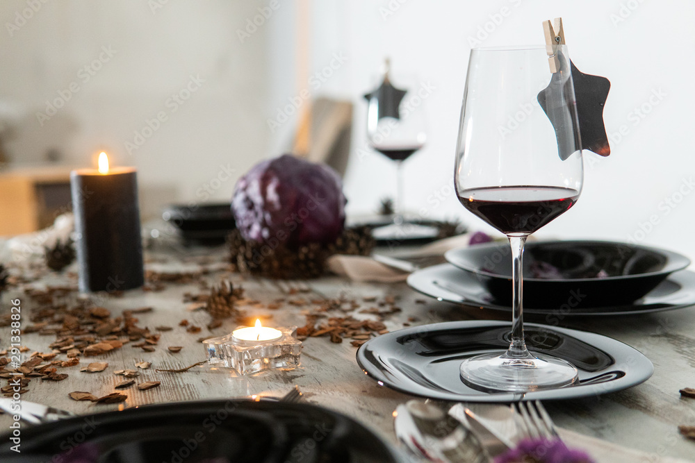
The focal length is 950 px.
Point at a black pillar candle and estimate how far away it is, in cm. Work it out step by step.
Position in the image: (108, 228)
Edge pixels: (103, 156), (112, 291)
Span in pixels = √((112 − 103)² + (291 − 156)²) = 135 px
True span ≈ 13.0 cm
Distance = focal length × true span ÷ span in pixels = 950 × 13.0 ÷ 135 = 91.5 cm
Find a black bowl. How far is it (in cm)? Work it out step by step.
Position in the image: (570, 272)
Edge pixels: (447, 259), (687, 266)
Span in pixels = √((687 − 447)² + (266 − 259)²) = 240 px
True span ≈ 21.3 cm
Distance = focal length × true span ÷ span in pixels = 950 × 21.3 ÷ 240 = 84.3 cm
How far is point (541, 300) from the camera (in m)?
0.786
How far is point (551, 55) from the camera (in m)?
0.638
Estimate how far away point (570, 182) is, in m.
0.649
